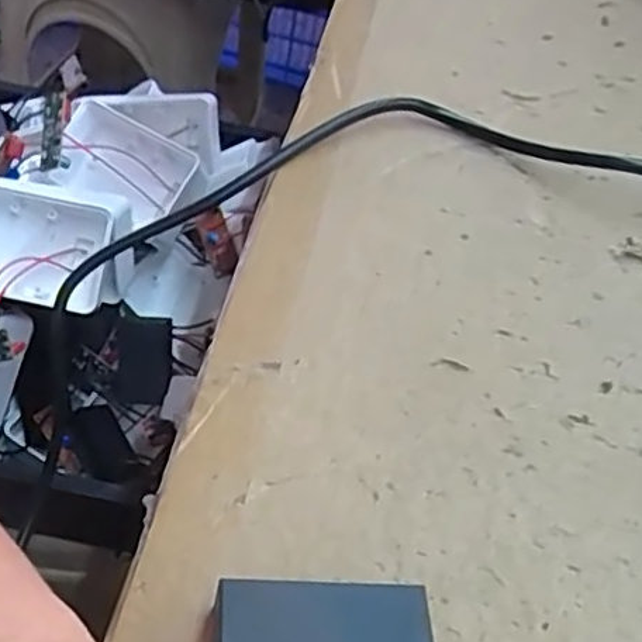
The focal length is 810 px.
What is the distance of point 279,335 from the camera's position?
0.818 ft

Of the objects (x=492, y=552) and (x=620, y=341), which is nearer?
(x=492, y=552)

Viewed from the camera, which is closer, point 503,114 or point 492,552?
point 492,552

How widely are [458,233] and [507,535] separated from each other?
115mm

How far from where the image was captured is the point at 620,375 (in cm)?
26.2

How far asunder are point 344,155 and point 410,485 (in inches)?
5.41

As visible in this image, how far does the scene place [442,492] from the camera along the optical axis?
22.5 cm

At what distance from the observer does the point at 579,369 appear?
0.26 meters

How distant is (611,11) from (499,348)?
0.718 feet

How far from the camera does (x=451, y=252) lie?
28.8 centimetres

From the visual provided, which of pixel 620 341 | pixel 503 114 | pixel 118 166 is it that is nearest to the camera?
pixel 620 341

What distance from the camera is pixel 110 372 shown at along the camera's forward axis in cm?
46.6

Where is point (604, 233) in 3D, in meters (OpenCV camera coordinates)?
(0.097, -0.028, 0.306)

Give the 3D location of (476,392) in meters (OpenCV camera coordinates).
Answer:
(0.046, 0.023, 0.250)

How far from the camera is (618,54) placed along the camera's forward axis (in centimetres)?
38.9

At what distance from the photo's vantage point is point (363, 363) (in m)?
0.25

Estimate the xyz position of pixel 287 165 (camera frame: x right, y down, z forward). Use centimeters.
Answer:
(-1.3, -5.3, 30.1)

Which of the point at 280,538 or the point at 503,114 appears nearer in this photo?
the point at 280,538

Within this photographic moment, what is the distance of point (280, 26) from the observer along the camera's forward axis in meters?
1.65

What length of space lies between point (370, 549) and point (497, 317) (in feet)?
0.31

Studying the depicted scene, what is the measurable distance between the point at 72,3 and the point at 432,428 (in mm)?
962

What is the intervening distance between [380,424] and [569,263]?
0.10 m

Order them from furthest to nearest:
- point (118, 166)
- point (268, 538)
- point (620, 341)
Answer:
point (118, 166), point (620, 341), point (268, 538)
